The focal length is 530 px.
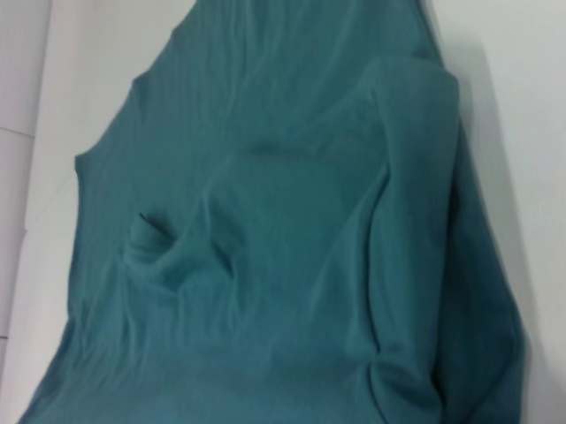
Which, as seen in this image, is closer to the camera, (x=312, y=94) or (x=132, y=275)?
(x=312, y=94)

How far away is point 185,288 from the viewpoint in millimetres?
396

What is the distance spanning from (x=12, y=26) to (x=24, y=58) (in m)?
0.078

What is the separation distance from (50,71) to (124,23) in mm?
422

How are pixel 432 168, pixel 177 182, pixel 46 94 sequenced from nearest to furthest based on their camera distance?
pixel 432 168
pixel 177 182
pixel 46 94

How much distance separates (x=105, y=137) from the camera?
64.9cm

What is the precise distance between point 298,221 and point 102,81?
1.713ft

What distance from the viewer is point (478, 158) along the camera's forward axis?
231mm

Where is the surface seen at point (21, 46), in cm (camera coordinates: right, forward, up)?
(-54.3, 110.2, 34.3)

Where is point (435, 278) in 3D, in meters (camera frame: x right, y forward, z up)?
(0.062, 0.227, -0.027)

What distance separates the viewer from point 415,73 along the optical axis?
256mm

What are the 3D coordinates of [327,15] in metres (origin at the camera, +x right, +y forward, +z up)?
(0.024, 0.328, 0.121)

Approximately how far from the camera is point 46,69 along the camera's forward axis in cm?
107.7

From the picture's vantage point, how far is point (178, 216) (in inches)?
17.39

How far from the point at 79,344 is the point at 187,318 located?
228mm

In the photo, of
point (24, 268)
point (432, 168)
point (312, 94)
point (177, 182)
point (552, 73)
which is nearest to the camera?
point (552, 73)

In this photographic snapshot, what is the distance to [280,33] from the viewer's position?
36.9 centimetres

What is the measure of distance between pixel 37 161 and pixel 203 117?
65.0cm

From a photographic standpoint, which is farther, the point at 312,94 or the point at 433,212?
the point at 312,94

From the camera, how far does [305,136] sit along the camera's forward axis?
0.320m

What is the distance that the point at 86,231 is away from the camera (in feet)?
2.040

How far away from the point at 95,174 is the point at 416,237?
1.662 ft

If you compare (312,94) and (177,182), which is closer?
(312,94)
